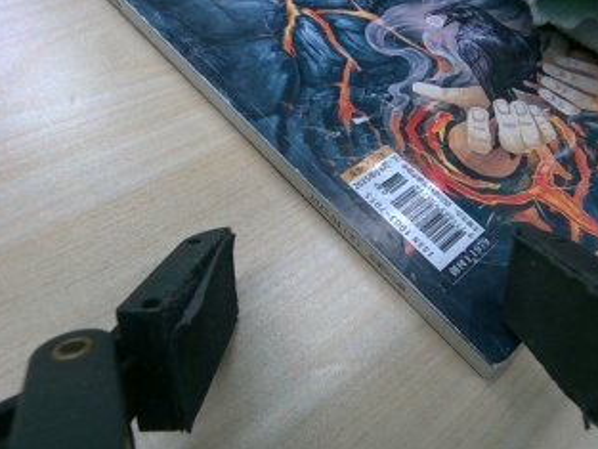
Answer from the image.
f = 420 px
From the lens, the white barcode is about 12 centimeters away.
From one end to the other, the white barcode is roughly 4 centimeters.
